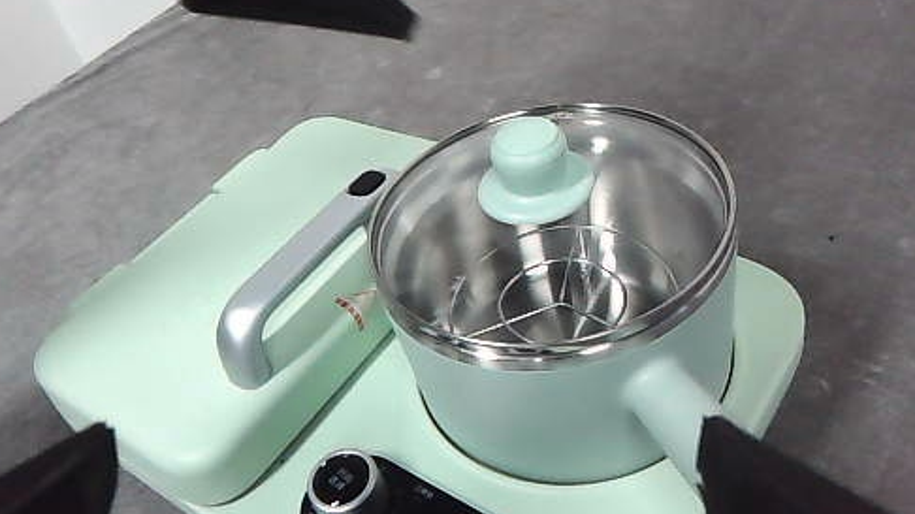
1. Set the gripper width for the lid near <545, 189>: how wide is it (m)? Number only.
0.103
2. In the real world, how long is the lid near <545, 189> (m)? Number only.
0.153
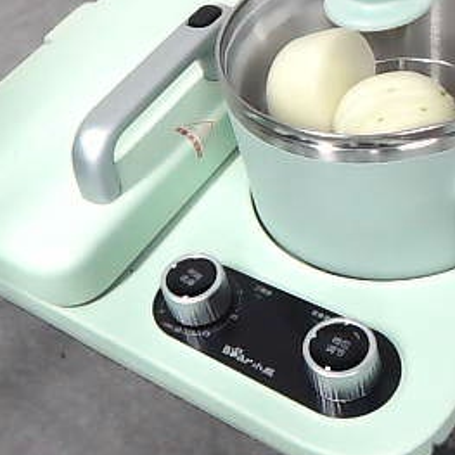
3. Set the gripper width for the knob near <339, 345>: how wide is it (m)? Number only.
0.032
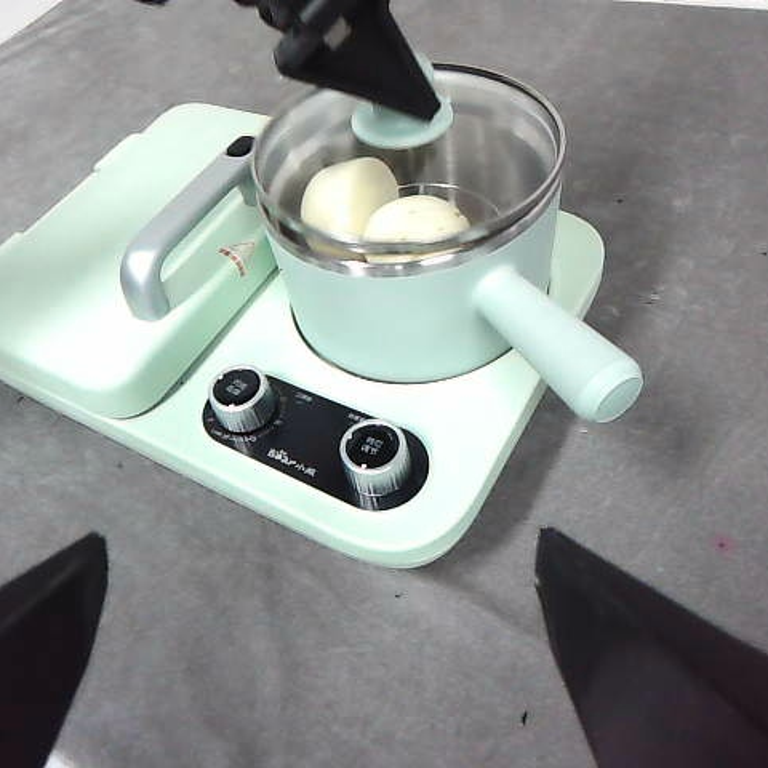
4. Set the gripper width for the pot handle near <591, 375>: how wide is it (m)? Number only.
0.027
